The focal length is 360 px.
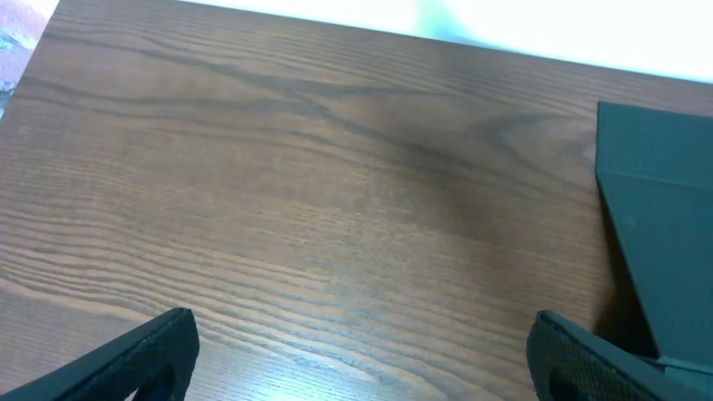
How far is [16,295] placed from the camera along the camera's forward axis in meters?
0.346

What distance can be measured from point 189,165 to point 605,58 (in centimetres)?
45.6

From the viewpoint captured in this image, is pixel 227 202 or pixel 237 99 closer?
pixel 227 202

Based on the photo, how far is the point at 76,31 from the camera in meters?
0.421

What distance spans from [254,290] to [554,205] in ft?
0.979

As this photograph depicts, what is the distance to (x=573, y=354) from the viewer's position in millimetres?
76

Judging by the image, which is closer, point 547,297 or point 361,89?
point 547,297

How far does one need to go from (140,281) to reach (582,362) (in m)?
0.376

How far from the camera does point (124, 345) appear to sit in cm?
7.1

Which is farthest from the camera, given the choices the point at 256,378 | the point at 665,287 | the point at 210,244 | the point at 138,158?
the point at 138,158

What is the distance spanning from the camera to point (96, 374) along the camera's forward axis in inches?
2.44

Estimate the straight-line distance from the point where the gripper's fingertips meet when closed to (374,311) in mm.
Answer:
246

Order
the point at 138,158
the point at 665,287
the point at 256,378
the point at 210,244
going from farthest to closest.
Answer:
the point at 138,158
the point at 210,244
the point at 256,378
the point at 665,287

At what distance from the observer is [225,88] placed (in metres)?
0.395

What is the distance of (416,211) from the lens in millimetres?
353

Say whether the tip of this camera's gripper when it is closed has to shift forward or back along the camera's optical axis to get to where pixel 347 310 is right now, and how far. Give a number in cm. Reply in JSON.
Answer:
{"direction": "forward", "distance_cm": 23.7}

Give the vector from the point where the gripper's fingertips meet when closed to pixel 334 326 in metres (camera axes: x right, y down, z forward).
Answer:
(-0.021, 0.081, 0.234)

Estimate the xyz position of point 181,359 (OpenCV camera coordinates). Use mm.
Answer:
(-46, 41, 93)

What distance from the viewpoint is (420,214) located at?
0.352 m

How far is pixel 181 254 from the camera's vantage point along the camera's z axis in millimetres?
350

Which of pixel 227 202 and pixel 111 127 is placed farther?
pixel 111 127

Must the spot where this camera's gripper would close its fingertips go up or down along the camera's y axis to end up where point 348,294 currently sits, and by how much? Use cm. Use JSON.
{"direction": "down", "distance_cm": 5.3}

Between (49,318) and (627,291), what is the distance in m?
0.540

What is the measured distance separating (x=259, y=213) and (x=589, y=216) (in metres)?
0.321

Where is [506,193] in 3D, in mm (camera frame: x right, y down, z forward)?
(144, -7, 354)

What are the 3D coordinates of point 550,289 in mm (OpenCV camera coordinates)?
(176, 81, 330)

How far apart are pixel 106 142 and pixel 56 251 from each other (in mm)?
120
